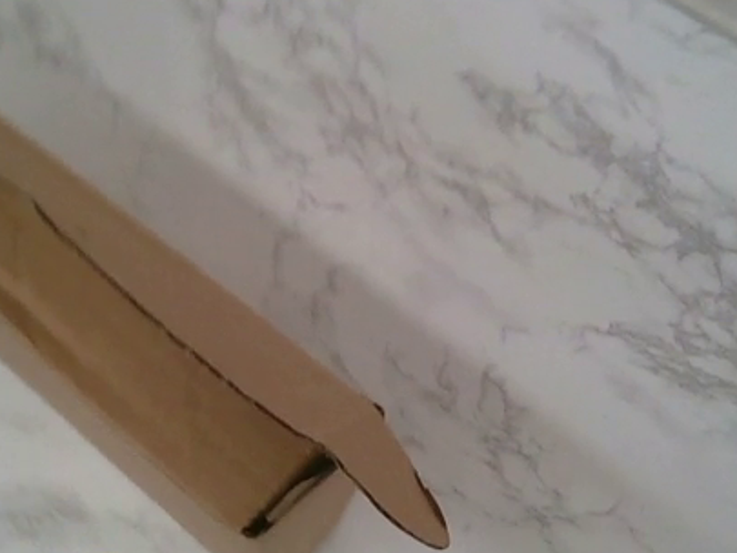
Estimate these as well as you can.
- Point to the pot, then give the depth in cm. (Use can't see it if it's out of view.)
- can't see it
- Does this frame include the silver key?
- no
